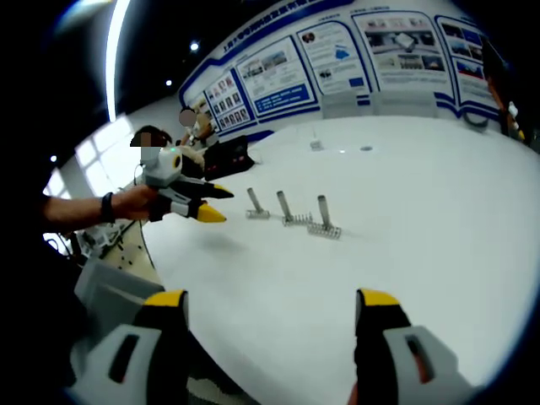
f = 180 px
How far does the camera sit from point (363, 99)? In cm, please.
about 158.5 cm

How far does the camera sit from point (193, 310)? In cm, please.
about 21.3 cm

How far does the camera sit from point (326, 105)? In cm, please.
about 172.5 cm

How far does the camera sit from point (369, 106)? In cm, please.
about 159.4 cm

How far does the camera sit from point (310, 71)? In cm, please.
about 170.0 cm

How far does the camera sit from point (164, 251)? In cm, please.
about 37.7 cm

